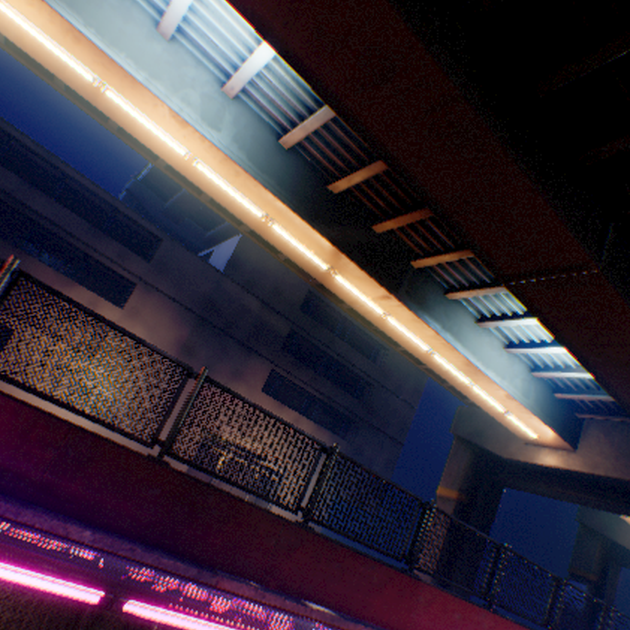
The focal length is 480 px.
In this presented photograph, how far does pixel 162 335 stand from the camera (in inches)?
1028

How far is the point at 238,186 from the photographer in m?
12.4

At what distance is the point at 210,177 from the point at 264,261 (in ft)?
59.6

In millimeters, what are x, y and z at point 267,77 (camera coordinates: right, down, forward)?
(-1104, -5203, 10947)

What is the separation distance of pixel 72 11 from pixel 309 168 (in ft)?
19.8

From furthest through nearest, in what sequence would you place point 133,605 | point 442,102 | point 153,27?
point 153,27, point 442,102, point 133,605

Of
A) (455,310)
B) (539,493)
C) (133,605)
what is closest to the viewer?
(133,605)

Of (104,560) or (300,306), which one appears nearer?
(104,560)

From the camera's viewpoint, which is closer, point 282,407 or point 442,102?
point 442,102

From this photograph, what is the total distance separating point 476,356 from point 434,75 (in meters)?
10.6

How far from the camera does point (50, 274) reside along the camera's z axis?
75.6 feet

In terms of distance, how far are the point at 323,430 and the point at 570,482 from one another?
610 inches

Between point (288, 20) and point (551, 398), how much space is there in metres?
16.5

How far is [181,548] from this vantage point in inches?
211

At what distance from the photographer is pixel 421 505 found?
336 inches

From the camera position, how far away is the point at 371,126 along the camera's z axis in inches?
355

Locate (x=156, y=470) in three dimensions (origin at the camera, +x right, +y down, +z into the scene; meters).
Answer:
(-1.83, 1.79, 5.26)

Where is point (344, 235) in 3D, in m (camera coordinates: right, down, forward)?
(0.76, -2.12, 13.38)

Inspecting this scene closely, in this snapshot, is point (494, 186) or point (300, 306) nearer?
point (494, 186)

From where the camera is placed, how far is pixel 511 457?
21.3m

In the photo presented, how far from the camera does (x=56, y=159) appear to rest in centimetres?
2376

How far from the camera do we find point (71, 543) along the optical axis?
4485 millimetres

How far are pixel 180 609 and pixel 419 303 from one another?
11.9 m
